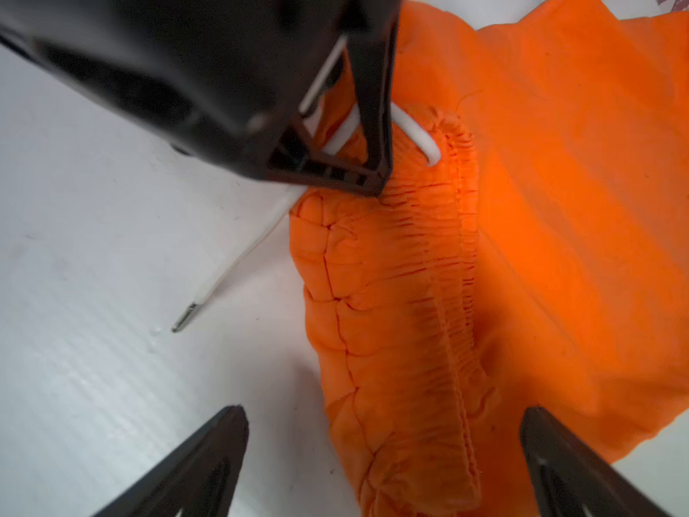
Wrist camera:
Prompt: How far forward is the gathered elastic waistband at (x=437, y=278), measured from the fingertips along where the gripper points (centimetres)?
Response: Around 4.8 cm forward.

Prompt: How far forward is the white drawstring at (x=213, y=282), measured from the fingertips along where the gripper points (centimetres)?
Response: Around 4.5 cm forward.

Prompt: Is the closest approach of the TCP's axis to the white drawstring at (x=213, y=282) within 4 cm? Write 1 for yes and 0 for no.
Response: 0

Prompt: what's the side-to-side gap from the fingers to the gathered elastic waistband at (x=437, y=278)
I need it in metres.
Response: Approximately 0.024 m right.

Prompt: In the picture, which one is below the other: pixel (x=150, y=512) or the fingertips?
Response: In the picture, pixel (x=150, y=512) is below the fingertips.

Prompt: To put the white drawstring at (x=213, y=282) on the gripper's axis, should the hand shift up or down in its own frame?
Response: Shift up.

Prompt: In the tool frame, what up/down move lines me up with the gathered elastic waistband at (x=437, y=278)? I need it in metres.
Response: Move the gripper 0.023 m up.

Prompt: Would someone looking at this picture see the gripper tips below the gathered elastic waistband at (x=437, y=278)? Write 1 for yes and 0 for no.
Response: 1.

